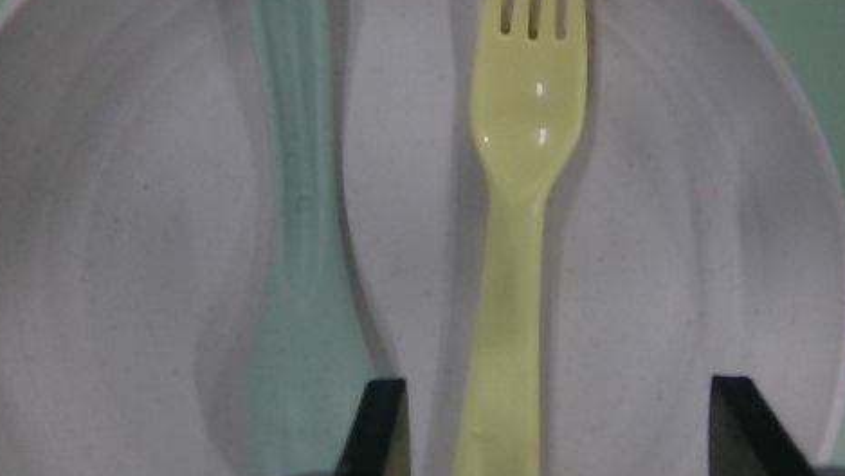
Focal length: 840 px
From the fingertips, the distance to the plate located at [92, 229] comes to 115 millimetres.
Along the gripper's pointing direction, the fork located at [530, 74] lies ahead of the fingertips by 32 millimetres.
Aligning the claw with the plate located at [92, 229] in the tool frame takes 105 millimetres to the left and 30 millimetres up.
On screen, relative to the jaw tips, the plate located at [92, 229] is higher.
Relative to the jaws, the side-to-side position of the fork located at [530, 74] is 5 millimetres to the left.
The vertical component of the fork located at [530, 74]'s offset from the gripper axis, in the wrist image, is 66 millimetres up.
